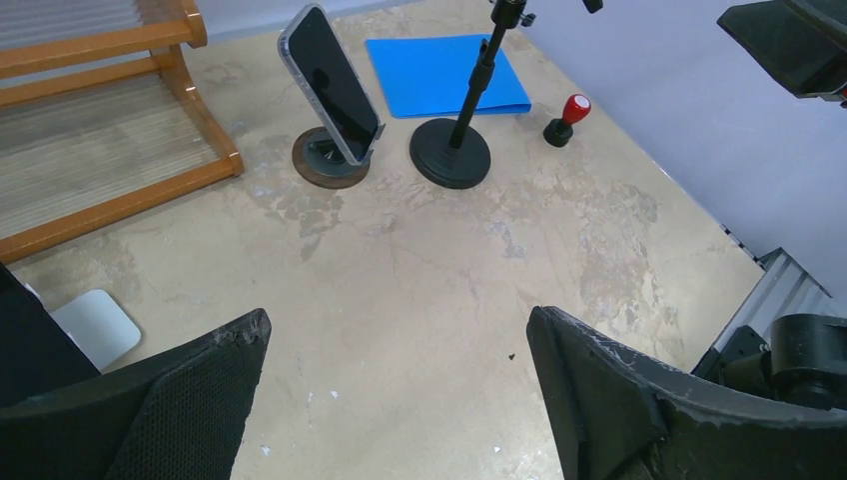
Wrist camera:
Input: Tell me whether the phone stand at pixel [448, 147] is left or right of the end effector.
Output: right
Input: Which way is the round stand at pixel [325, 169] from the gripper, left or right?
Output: left
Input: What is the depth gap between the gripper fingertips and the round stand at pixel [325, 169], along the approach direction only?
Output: about 32.2 cm
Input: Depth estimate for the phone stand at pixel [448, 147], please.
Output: about 56.8 cm
